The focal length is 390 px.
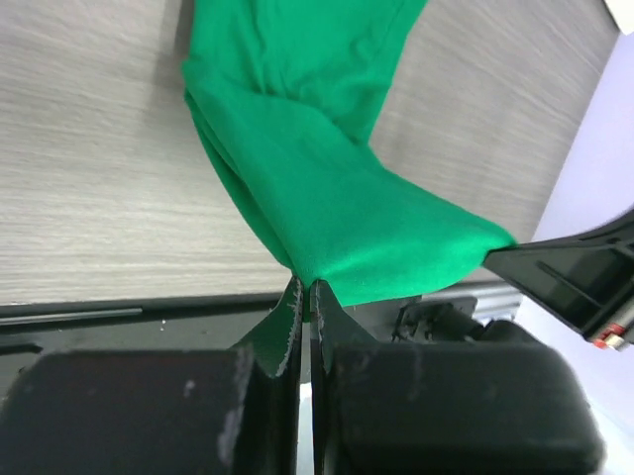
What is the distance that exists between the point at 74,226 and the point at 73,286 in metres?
0.045

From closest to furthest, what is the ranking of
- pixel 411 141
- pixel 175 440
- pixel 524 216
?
1. pixel 175 440
2. pixel 411 141
3. pixel 524 216

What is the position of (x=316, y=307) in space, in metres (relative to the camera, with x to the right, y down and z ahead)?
(0.000, 0.019, 0.112)

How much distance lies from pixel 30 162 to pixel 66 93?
4.7cm

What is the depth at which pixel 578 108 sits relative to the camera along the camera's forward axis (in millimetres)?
649

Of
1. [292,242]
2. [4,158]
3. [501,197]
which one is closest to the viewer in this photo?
[292,242]

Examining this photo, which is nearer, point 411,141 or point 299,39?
point 299,39

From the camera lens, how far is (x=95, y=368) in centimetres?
3.3

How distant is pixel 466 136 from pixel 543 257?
10.05 inches

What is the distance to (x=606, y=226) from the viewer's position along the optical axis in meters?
0.274

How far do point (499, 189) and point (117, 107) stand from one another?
0.527 meters

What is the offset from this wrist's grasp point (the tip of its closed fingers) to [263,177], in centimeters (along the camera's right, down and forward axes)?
(-2.4, -5.0, 4.8)

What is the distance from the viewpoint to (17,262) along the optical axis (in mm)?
247

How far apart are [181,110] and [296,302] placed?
213mm

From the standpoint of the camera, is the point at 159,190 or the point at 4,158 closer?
the point at 4,158

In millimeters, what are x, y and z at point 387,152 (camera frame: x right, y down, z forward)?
(74, -92, 413)

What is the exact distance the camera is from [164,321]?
326 mm

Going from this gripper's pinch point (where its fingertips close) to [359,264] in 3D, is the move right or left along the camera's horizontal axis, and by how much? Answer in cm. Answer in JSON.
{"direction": "right", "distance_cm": 2.2}

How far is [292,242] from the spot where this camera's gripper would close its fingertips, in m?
0.024

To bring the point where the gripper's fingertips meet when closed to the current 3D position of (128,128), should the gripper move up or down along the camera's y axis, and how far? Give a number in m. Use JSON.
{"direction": "up", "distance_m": 0.093}

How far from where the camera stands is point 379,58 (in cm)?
34.7

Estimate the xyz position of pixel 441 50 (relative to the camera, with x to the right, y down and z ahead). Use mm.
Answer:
(130, -199, 406)

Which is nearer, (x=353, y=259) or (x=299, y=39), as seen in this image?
(x=353, y=259)

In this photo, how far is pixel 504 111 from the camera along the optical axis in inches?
20.43

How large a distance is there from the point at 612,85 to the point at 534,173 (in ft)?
0.771

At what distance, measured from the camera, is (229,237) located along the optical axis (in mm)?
335

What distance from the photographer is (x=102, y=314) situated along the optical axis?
0.293 m
